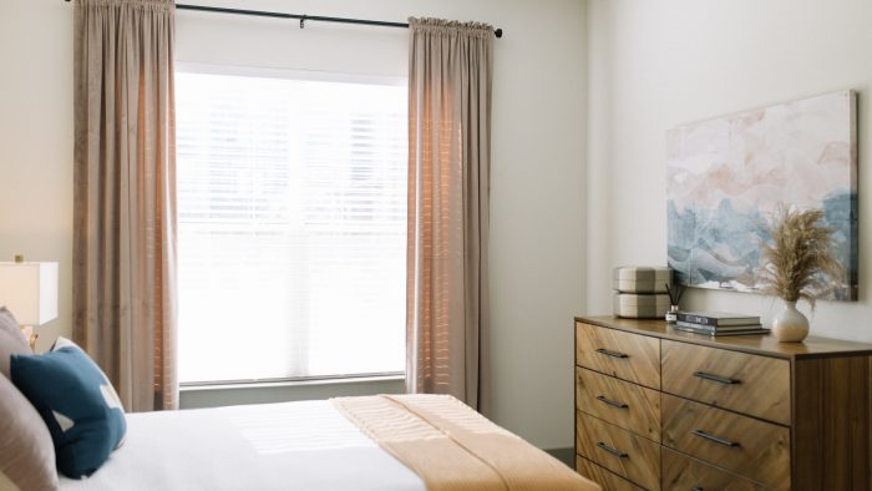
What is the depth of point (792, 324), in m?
2.719
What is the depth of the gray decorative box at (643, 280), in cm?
363.9
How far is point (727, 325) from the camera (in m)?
2.980
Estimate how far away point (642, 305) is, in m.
3.625
